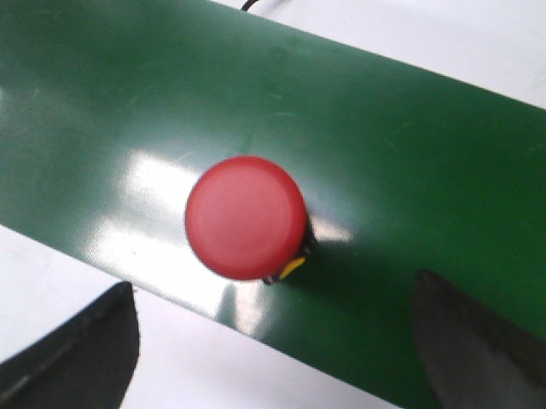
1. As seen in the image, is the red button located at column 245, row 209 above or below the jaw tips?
above
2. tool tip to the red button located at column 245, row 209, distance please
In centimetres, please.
3.1 cm
